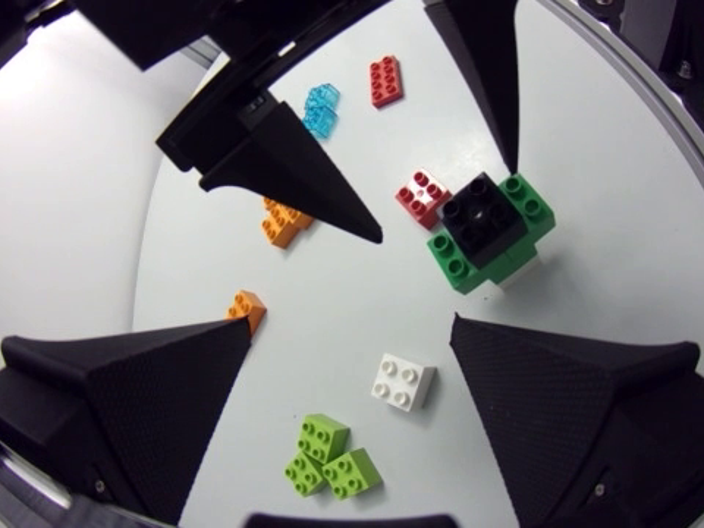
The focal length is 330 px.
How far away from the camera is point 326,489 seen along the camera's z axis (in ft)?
0.761

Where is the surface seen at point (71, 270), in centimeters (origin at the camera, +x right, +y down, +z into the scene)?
(-61.6, 2.9, 54.0)

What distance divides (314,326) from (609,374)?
0.850 ft

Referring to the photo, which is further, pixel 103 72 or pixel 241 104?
pixel 103 72

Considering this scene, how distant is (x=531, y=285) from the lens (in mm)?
185

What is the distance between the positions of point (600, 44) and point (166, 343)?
1.034 ft

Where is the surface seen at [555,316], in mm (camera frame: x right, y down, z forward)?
(121, 33, 171)

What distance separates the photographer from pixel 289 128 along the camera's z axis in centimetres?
10.5

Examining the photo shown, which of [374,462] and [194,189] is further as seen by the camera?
[194,189]

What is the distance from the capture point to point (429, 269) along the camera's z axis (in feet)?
0.765

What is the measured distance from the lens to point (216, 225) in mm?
452

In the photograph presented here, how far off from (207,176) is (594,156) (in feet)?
0.749

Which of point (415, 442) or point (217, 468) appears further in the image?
point (217, 468)

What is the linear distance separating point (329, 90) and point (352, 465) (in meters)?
0.372

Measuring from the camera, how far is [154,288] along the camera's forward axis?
1.841ft

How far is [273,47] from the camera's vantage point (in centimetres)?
8.2

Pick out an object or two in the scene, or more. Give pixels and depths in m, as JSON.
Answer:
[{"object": "white brick", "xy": [401, 380], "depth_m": 0.203}]

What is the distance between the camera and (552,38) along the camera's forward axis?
201mm
